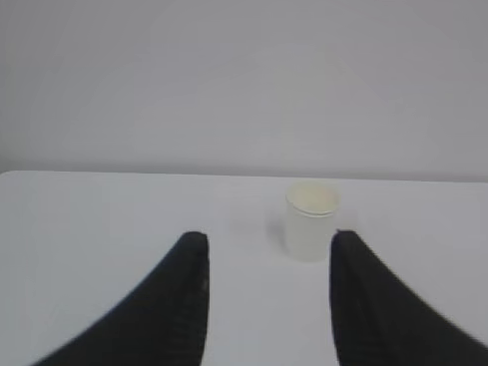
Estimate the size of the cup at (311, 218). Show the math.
Real span ≈ 9.9 cm
Edges: (309, 260), (313, 182)
Apparent span = sqrt((313 - 309)^2 + (260 - 182)^2) = 78 px
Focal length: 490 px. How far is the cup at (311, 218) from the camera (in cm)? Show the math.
Depth = focal length * real span / apparent span = 490 * 9.9 / 78 = 62.2 cm
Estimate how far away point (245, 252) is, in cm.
61.6
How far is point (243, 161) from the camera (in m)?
0.80
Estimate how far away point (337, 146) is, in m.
0.79
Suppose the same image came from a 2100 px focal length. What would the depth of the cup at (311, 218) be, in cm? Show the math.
Depth = focal length * real span / apparent span = 2100 * 9.9 / 78 = 266.5 cm
